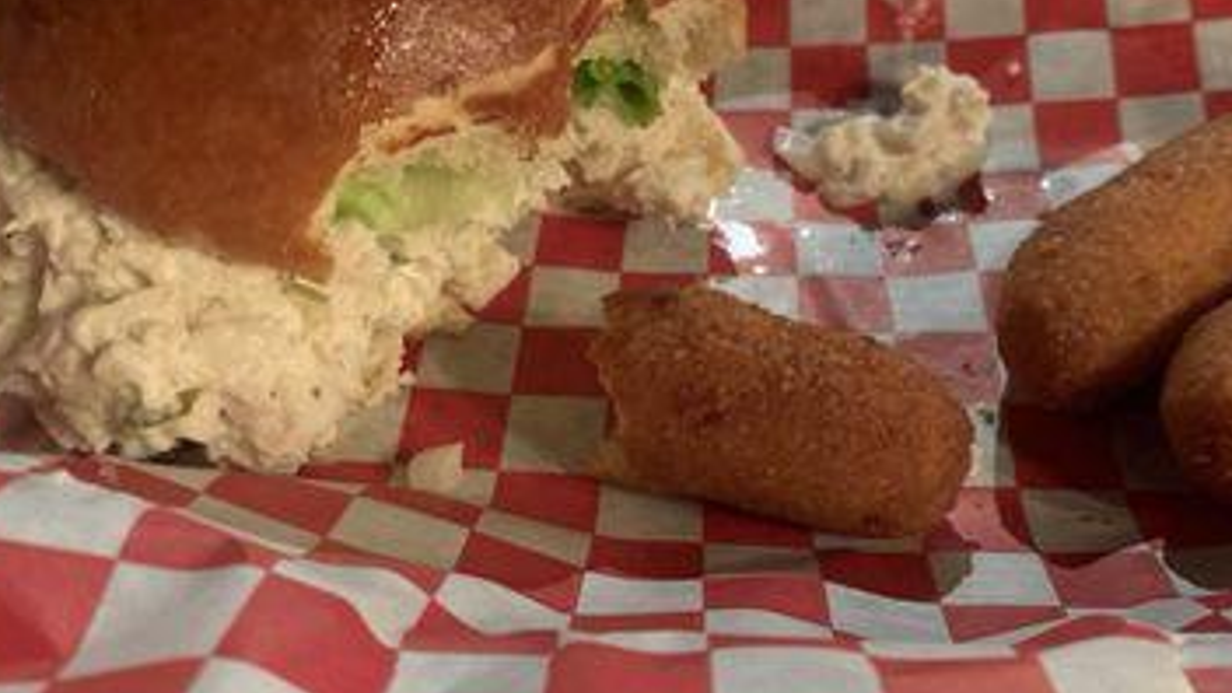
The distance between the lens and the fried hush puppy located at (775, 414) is 364 millimetres.
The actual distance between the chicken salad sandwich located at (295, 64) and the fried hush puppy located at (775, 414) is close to 80 millimetres.
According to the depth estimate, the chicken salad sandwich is 347 millimetres from the camera.
